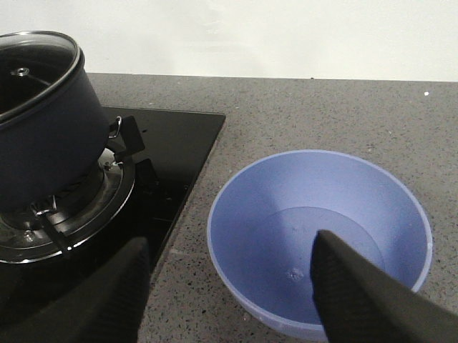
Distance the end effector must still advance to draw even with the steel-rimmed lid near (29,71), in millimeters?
208

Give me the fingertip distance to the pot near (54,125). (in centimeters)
22.3

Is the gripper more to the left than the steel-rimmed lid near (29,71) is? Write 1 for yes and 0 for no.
0

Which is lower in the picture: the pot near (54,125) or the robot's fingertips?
the robot's fingertips

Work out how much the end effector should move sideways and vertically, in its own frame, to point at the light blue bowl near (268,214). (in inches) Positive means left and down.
(-1.4, 3.2)

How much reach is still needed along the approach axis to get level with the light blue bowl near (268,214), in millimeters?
180

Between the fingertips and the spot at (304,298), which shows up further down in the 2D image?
the spot at (304,298)

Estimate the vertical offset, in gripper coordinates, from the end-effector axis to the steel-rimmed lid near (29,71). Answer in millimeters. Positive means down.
-39

